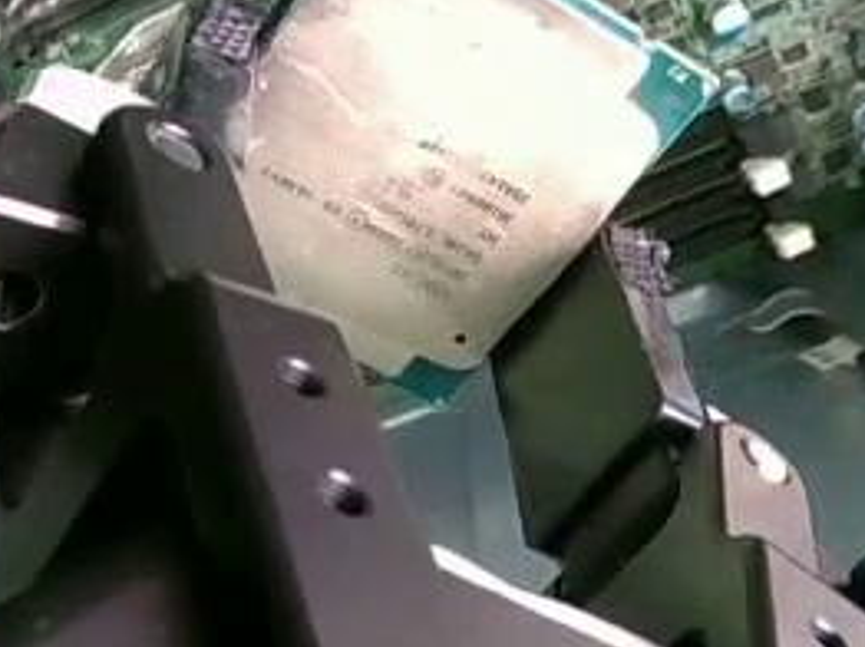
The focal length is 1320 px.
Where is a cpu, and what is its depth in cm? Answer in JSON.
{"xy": [460, 156], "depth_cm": 14.3}
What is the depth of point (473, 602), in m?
0.09
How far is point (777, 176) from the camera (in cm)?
30.7
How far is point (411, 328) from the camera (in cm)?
15.7
